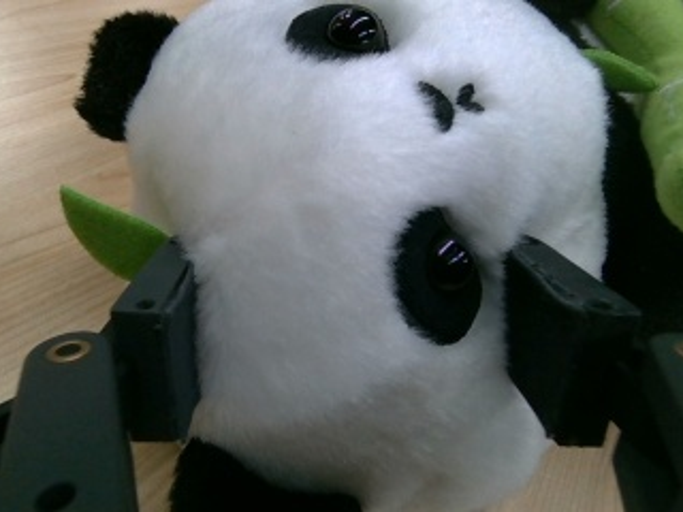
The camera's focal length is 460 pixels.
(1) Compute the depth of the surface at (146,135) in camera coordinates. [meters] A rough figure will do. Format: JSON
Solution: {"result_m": 0.11}
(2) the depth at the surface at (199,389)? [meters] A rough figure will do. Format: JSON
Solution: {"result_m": 0.09}
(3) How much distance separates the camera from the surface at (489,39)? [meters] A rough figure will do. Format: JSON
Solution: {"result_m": 0.10}
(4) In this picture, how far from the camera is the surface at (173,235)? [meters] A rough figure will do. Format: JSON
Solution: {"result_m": 0.09}
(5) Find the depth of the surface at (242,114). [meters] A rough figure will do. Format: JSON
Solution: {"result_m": 0.10}
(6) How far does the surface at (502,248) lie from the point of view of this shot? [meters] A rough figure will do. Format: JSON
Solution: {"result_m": 0.09}
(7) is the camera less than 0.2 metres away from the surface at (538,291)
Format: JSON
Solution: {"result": true}
